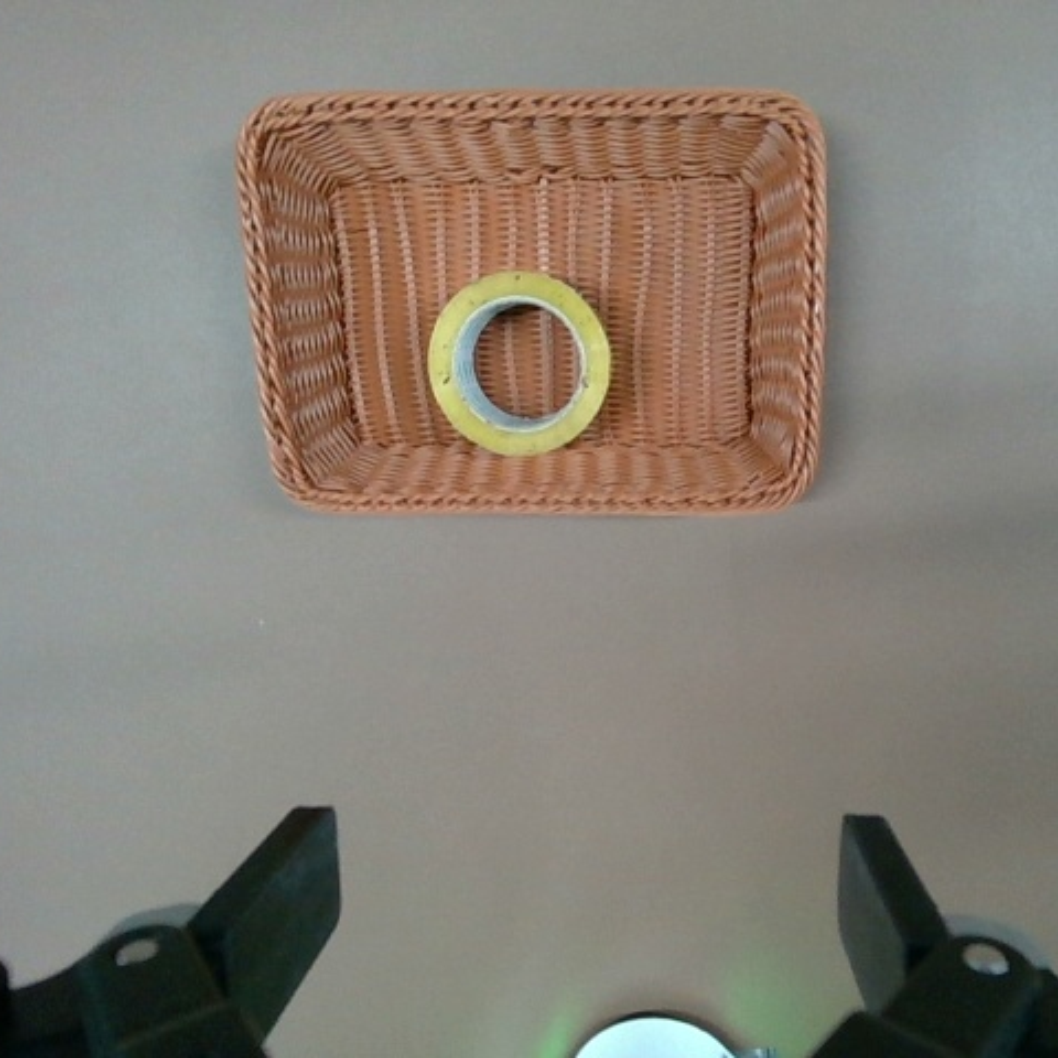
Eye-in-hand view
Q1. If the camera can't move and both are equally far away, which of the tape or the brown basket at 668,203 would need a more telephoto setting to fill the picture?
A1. the tape

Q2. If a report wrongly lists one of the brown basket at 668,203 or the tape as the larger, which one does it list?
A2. the tape

